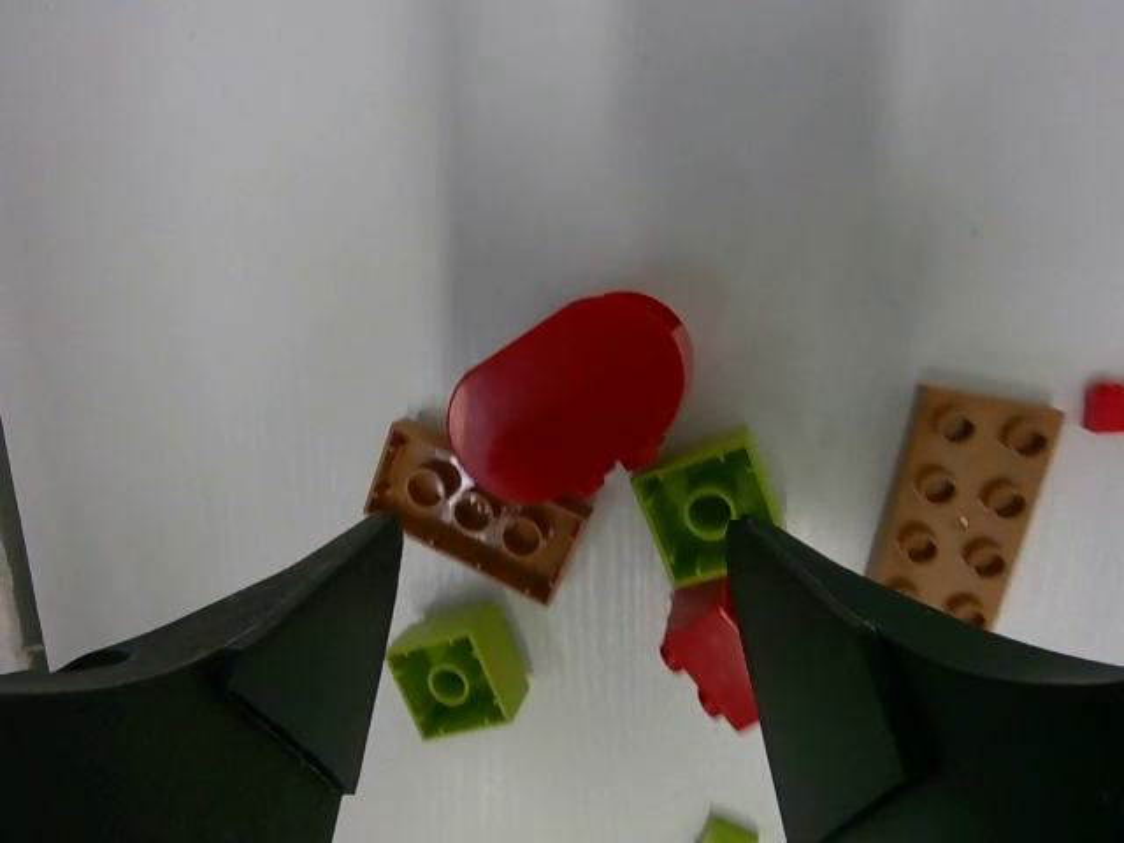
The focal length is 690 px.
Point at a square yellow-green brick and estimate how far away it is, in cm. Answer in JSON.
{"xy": [708, 487], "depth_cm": 17.4}
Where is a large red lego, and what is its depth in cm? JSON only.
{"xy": [575, 399], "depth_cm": 16.6}
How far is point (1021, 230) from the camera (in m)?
0.163
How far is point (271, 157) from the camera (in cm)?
20.4
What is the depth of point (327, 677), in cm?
10.5
